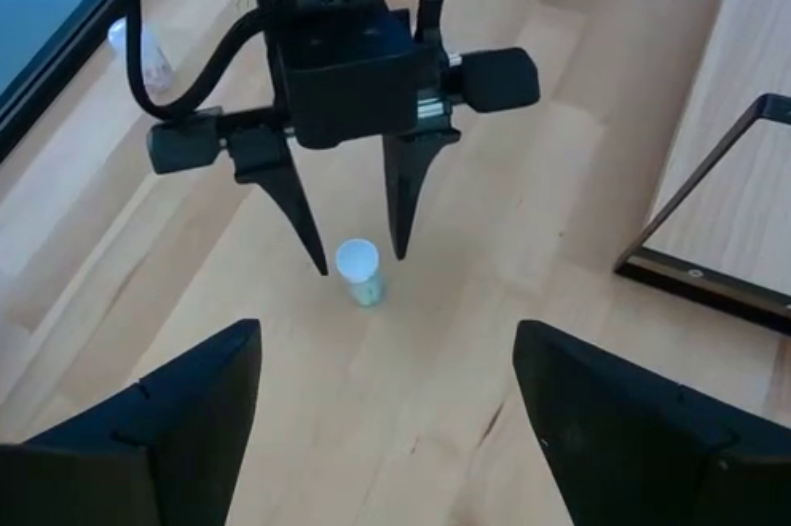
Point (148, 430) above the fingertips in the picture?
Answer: no
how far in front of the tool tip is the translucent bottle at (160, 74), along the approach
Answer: 40.9cm
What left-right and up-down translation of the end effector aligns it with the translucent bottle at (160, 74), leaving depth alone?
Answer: left: 17.8cm and up: 5.6cm
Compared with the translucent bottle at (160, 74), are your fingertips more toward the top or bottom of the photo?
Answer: bottom
